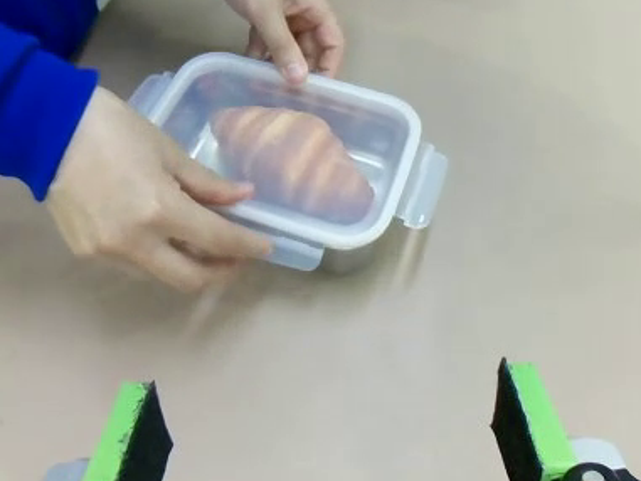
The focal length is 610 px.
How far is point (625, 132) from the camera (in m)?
0.514
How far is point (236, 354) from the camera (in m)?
0.400
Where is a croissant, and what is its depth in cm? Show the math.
Position in the image: (285, 150)
Edge pixels: (214, 133), (369, 183)
Size in pixels = sqrt((369 - 214)^2 + (183 - 133)^2) = 163 px
Real size: about 12.7 cm
Distance = focal length * real size / size in pixels = 610 * 12.7 / 163 = 47.5 cm
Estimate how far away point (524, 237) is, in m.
0.452
